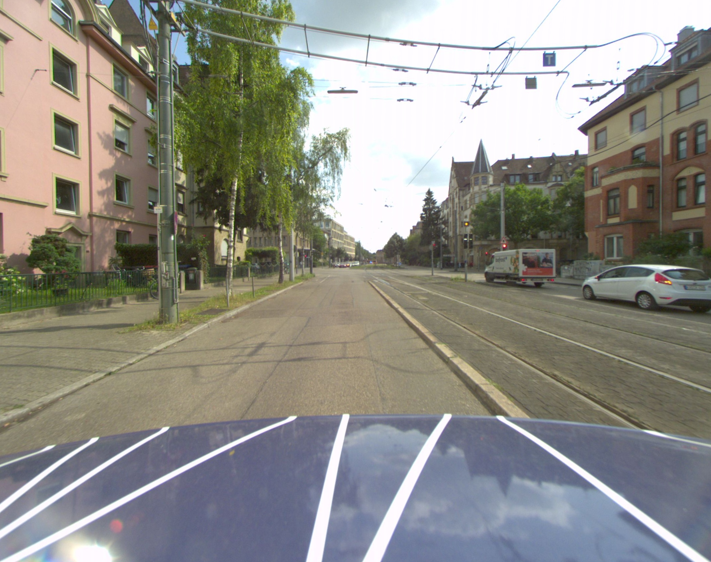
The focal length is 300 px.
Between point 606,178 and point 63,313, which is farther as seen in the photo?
point 606,178

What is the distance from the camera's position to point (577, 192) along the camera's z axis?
135 ft

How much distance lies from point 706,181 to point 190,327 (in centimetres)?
3080

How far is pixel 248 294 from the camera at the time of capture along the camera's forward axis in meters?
14.2

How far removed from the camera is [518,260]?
18.0 meters

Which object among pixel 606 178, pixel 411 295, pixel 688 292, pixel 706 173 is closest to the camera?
pixel 688 292

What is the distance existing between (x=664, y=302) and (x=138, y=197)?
84.4 ft

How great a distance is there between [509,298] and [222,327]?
425 inches

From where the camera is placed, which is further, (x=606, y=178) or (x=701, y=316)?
(x=606, y=178)

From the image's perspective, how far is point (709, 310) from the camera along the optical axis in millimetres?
9467

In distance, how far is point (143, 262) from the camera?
1566 cm

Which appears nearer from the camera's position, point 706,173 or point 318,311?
point 318,311

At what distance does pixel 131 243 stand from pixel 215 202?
5772 millimetres

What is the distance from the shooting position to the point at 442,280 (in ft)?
75.5

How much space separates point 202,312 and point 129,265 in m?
9.59

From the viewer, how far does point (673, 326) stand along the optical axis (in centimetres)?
737

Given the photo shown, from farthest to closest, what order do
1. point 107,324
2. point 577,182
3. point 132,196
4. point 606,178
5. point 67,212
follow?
point 577,182 → point 606,178 → point 132,196 → point 67,212 → point 107,324

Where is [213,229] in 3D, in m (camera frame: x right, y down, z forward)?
(-12.24, -4.48, 25.25)

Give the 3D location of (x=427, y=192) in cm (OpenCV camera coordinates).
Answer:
(1859, -2314, 7803)

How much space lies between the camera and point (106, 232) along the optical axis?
16.2 metres

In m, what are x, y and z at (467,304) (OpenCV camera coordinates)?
(3.88, 0.81, 10.71)

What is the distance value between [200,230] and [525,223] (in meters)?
41.5

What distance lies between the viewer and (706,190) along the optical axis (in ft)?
65.8
